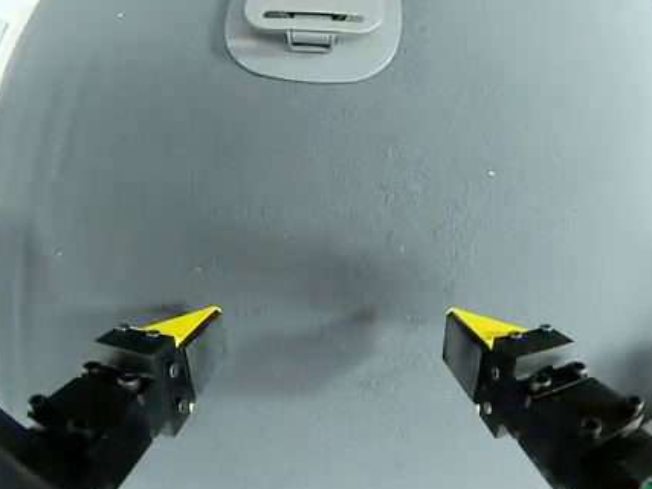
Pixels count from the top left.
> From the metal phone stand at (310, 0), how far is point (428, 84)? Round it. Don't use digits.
Six centimetres
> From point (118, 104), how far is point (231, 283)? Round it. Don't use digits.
Ten centimetres
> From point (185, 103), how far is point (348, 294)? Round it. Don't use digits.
Eleven centimetres
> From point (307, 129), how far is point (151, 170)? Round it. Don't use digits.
Seven centimetres
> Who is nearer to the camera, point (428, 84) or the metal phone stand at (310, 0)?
The metal phone stand at (310, 0)
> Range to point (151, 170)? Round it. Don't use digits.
Thirteen centimetres
